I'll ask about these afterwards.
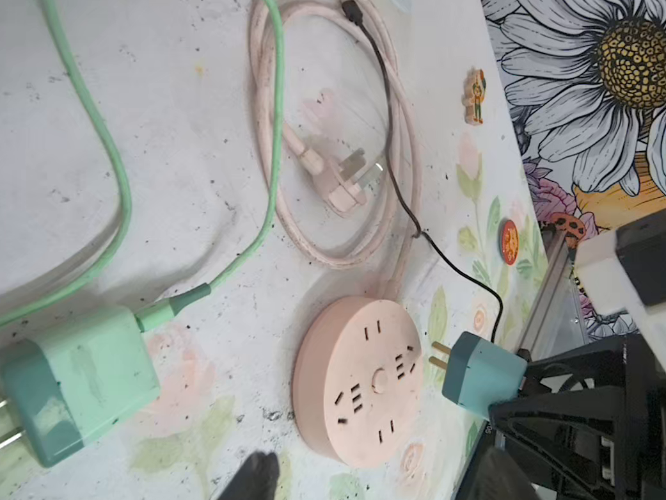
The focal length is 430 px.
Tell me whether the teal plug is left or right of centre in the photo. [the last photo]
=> right
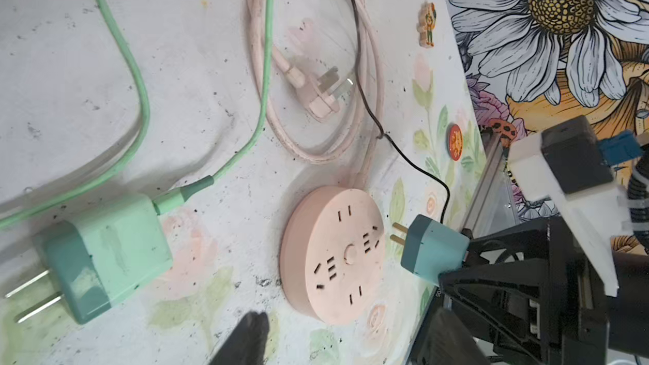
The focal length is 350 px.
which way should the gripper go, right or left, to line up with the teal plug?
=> right
